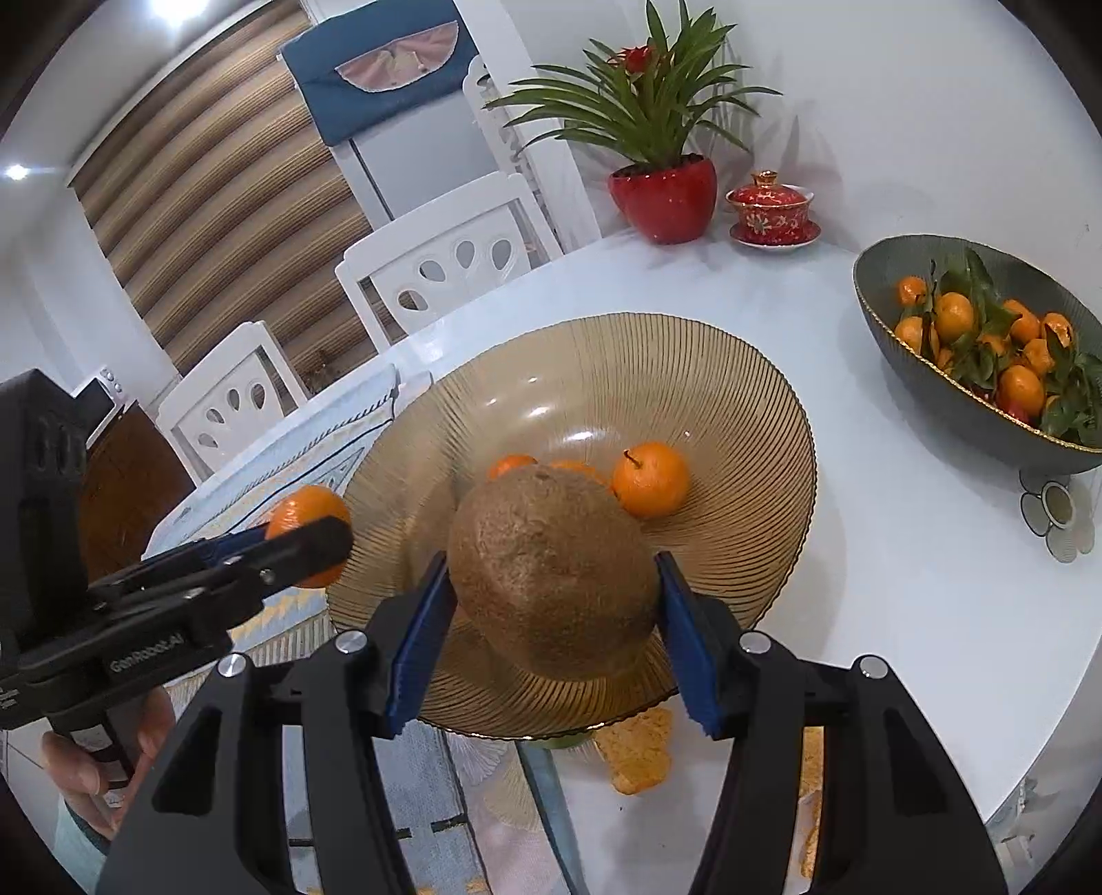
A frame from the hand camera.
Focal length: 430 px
the kiwi depth estimate: 9.1 centimetres
width across the kiwi: 4.9 centimetres
